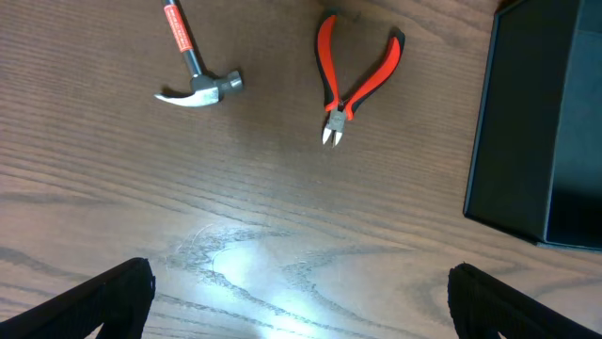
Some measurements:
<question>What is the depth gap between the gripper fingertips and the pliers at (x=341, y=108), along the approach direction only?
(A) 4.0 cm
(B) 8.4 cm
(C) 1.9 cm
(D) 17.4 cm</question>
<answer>(D) 17.4 cm</answer>
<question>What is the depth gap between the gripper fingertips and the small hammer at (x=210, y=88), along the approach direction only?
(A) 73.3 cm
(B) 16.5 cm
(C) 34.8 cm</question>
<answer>(B) 16.5 cm</answer>
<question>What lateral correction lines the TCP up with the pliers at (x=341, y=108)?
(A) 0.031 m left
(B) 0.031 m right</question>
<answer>(B) 0.031 m right</answer>
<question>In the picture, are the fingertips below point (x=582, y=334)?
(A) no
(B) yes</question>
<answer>(A) no</answer>
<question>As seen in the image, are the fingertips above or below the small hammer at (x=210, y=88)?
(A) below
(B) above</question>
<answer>(A) below</answer>
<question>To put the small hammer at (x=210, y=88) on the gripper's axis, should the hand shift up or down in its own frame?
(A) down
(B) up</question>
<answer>(B) up</answer>
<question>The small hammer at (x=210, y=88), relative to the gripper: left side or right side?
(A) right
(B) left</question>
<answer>(B) left</answer>
